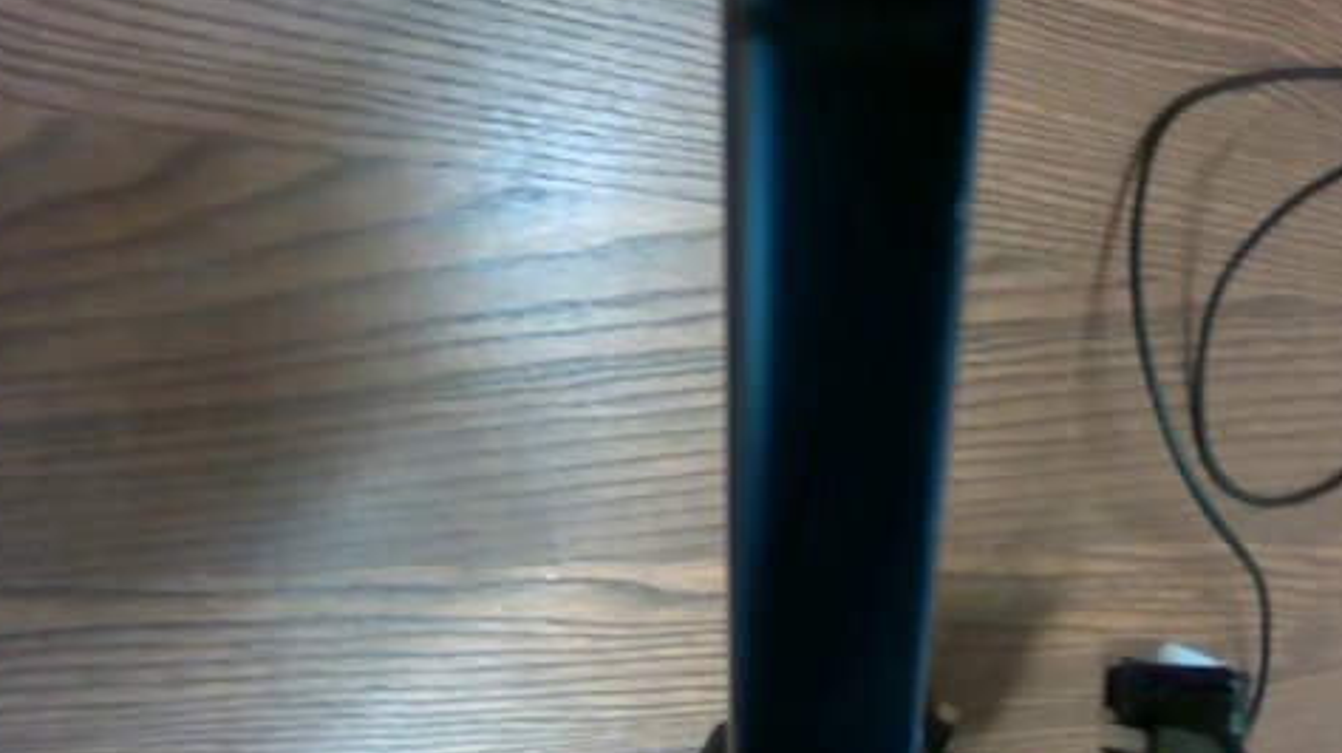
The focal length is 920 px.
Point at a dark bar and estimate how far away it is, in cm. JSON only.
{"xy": [850, 7], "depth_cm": 4.0}
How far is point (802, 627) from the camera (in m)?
0.052
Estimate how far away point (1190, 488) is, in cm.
42.5
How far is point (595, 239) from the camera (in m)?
0.285
